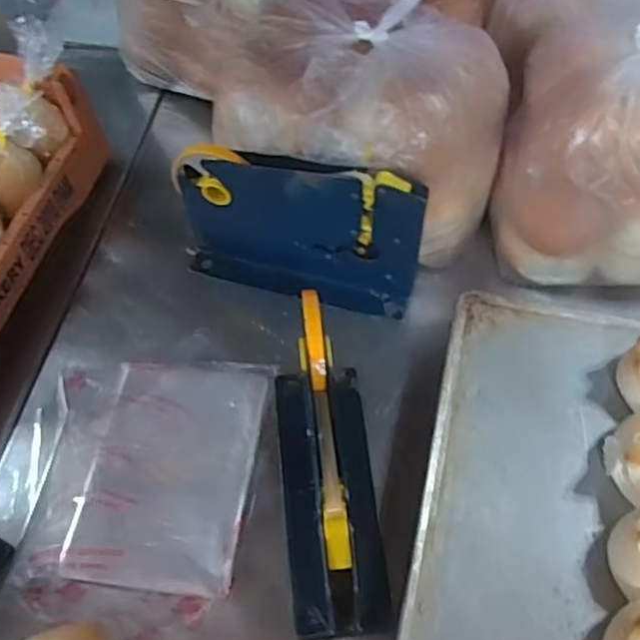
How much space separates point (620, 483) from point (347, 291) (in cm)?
29.0

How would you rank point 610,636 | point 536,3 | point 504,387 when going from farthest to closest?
point 536,3 → point 504,387 → point 610,636

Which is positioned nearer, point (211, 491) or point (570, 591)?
point (570, 591)

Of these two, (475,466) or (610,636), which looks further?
(475,466)

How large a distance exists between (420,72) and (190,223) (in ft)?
0.838

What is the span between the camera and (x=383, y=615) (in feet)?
1.620

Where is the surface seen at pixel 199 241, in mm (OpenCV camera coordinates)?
(-117, -76, 659)

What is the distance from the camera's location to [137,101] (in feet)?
2.762

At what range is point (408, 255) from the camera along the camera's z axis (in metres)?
0.599

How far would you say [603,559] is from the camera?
470 mm

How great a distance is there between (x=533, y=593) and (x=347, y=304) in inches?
11.76

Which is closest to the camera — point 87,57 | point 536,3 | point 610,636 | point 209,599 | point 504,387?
point 610,636

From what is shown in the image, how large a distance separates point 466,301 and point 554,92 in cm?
18.3

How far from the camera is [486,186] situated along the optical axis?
63.2 centimetres

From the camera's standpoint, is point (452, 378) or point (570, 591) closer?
point (570, 591)

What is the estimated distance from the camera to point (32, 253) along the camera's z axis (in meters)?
0.631

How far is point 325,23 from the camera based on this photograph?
56.2cm

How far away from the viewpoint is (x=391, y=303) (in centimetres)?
64.3

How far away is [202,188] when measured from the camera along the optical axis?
0.594 meters

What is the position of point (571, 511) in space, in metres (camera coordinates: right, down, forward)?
(0.189, 0.144, 0.497)

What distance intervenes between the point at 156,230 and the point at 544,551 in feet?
1.803

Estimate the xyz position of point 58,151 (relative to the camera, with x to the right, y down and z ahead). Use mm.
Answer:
(-252, -162, 663)

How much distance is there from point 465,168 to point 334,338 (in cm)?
19.0
